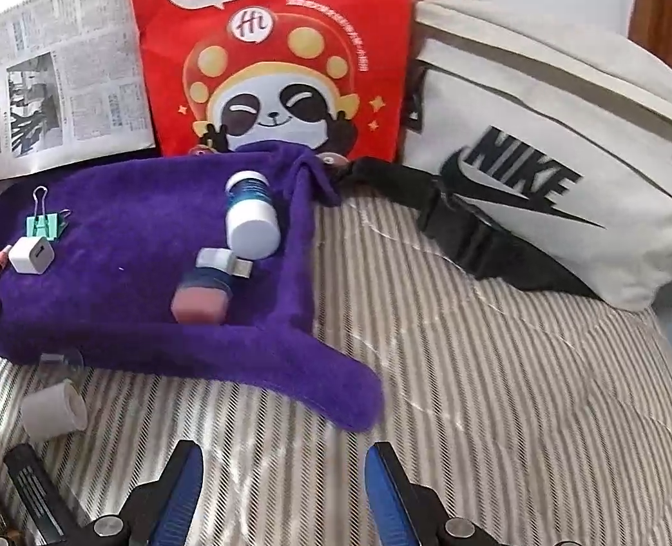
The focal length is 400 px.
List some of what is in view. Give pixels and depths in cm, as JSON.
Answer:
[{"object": "striped bed", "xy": [501, 401], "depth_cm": 21.0}, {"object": "white plug", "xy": [31, 254], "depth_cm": 25.3}, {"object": "white tube", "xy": [54, 411], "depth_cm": 16.2}, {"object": "purple towel", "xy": [135, 305], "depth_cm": 24.3}]

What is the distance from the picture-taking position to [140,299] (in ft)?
0.809

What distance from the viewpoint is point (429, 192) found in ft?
1.007

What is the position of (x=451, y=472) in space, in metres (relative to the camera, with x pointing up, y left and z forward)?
(-0.097, -0.062, 0.176)

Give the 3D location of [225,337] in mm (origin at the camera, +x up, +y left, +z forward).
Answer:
(-31, 54, 188)

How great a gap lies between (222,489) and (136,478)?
0.153ft

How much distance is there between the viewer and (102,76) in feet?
0.964

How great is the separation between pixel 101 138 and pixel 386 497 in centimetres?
38.9

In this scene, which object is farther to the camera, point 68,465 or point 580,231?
point 580,231

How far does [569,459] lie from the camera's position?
18.2 cm

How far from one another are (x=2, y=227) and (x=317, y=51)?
0.347m

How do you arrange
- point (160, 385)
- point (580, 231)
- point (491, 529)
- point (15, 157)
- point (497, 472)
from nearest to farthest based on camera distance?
point (491, 529)
point (497, 472)
point (160, 385)
point (580, 231)
point (15, 157)

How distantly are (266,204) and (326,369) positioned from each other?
0.140 m

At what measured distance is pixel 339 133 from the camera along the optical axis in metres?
0.347

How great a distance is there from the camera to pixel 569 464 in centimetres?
18.0

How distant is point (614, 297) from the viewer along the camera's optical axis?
0.275 metres

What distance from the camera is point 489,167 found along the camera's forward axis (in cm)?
29.9

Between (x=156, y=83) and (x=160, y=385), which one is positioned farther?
(x=156, y=83)
